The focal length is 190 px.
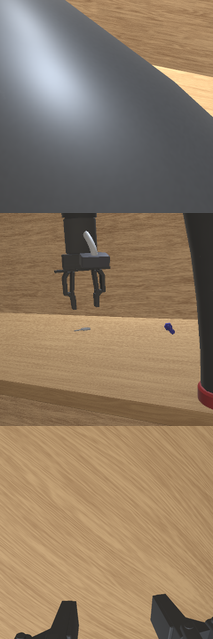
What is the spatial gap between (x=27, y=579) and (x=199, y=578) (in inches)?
7.87

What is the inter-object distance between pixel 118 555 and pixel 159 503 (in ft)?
0.22

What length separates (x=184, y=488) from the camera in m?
0.19

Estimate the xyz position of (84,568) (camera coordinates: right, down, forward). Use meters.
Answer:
(-0.023, 0.038, 0.199)

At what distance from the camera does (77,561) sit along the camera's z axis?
0.644 feet

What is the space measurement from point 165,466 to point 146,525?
62mm

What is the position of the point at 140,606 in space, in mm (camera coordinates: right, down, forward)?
(40, 87, 215)

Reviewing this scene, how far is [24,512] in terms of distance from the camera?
7.13 inches

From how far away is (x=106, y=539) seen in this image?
19.3 centimetres

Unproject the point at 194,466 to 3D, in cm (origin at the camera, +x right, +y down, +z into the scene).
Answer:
(9.3, -6.9, 18.2)

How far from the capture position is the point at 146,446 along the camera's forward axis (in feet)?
0.57

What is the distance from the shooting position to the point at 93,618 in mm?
214

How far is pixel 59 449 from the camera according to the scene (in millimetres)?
170

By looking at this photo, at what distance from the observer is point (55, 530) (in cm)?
18.8

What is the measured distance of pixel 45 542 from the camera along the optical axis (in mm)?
190
